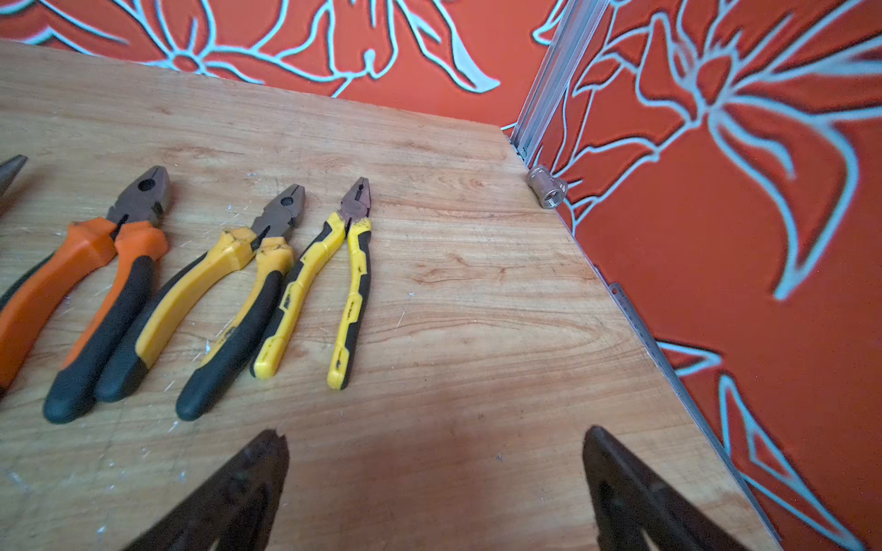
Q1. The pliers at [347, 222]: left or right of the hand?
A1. The answer is left.

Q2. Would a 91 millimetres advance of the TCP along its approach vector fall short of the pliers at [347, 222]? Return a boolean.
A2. true

